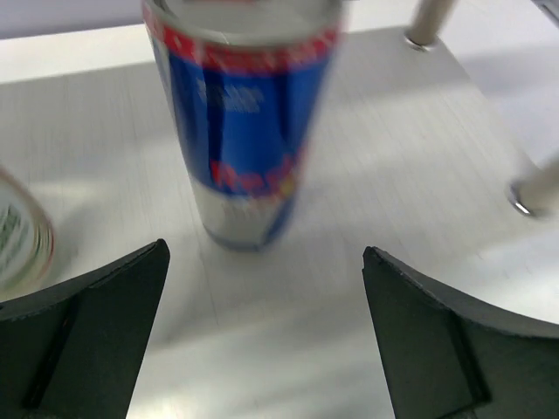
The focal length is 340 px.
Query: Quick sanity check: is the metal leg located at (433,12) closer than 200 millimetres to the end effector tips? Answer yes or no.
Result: No.
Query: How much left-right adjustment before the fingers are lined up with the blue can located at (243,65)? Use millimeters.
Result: Approximately 2 millimetres to the left.
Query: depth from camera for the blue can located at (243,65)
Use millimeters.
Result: Depth: 77 millimetres.
